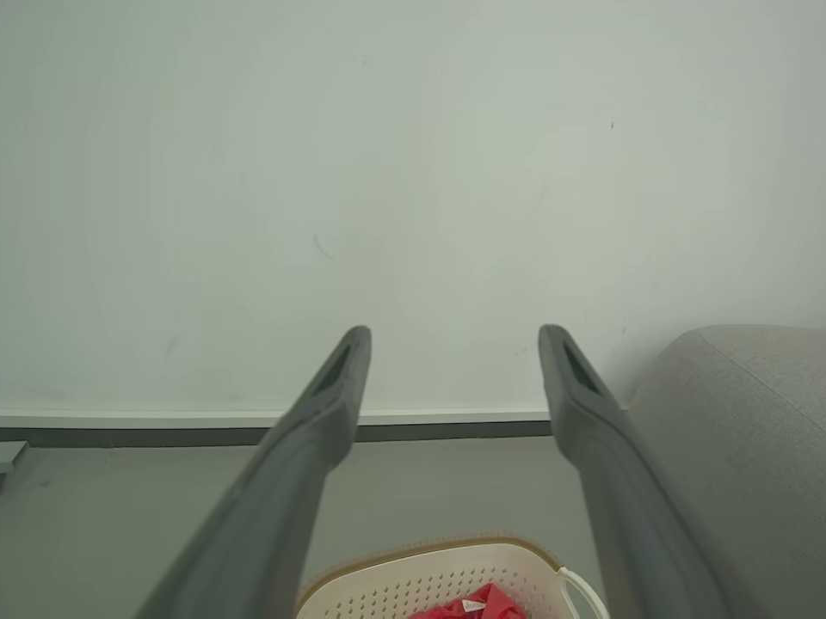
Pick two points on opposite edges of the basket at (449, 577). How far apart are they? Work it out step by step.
Actual span ~ 26.0 cm
Endpoints: (320, 577), (581, 577)
Span in pixels = 581 - 320 = 261 px
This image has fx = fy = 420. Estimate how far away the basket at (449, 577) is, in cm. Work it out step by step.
Distance = focal length * actual span / span in pixels = 420 * 26.0 / 261 = 41.8 cm
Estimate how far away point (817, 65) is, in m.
0.609
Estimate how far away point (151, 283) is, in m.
0.532
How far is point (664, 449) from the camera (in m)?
0.640
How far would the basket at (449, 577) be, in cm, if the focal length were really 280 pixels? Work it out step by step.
Distance = focal length * actual span / span in pixels = 280 * 26.0 / 261 = 27.9 cm
